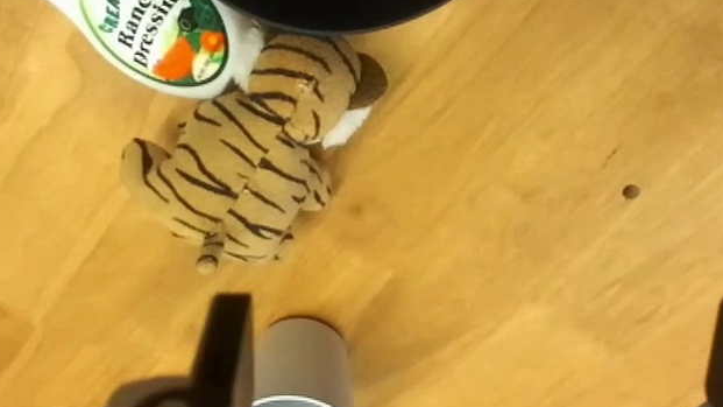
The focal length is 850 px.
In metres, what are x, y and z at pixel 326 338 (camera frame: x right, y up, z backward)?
(-0.022, -0.082, -0.517)

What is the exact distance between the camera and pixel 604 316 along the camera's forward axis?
1.714 feet

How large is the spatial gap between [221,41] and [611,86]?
0.656ft

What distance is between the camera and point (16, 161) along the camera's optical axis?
0.474 m

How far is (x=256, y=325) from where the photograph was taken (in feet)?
1.747

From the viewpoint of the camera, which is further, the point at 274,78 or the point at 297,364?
the point at 297,364

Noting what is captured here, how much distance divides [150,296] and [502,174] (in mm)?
226

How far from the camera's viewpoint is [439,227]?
49.2cm

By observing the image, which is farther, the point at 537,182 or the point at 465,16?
the point at 537,182

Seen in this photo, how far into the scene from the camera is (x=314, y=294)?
1.702ft

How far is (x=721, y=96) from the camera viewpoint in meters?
0.448

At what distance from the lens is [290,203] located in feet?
1.331

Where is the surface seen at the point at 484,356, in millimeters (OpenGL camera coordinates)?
(78, -97, -541)

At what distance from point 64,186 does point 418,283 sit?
0.214m

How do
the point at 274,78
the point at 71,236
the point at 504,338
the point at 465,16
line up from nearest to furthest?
the point at 274,78 < the point at 465,16 < the point at 71,236 < the point at 504,338

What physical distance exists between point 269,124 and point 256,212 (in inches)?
1.64

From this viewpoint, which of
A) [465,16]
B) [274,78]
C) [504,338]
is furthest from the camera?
[504,338]

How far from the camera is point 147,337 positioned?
53.9cm

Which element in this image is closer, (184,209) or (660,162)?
(184,209)

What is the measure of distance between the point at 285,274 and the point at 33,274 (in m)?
0.156

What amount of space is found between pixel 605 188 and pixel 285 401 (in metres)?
0.215

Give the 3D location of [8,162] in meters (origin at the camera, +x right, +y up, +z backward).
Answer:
(-0.199, 0.023, -0.475)

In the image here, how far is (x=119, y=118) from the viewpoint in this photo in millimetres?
459
